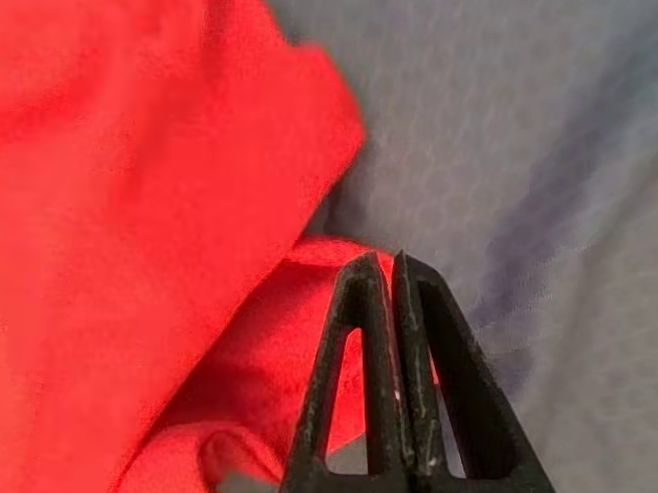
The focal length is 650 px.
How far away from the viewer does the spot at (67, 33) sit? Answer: Approximately 5.9 inches.
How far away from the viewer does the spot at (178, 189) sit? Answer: Approximately 5.7 inches.
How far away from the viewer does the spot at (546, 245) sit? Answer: Approximately 6.5 inches.
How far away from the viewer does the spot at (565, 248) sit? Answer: Approximately 6.5 inches.
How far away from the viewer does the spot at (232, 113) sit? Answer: Approximately 5.9 inches.
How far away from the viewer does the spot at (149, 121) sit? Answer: Approximately 5.7 inches.
